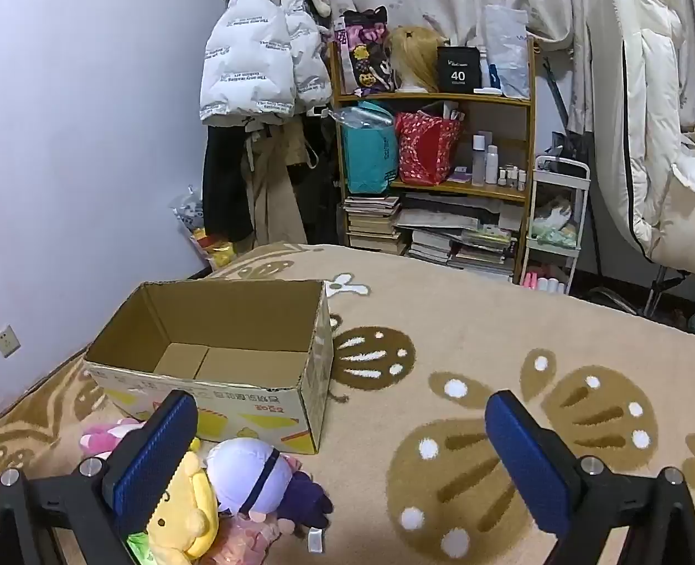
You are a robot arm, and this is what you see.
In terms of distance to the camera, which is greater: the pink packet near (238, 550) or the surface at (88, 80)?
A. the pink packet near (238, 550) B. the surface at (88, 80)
B. the surface at (88, 80)
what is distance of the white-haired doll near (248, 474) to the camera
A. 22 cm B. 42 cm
A. 22 cm
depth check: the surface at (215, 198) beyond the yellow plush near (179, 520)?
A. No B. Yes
B. Yes
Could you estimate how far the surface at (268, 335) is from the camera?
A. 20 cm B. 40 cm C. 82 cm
B. 40 cm
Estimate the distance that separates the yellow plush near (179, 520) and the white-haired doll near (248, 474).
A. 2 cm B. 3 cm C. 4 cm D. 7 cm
D. 7 cm
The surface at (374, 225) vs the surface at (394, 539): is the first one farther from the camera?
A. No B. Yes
B. Yes
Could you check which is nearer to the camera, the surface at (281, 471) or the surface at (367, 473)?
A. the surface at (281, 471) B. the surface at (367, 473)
A. the surface at (281, 471)
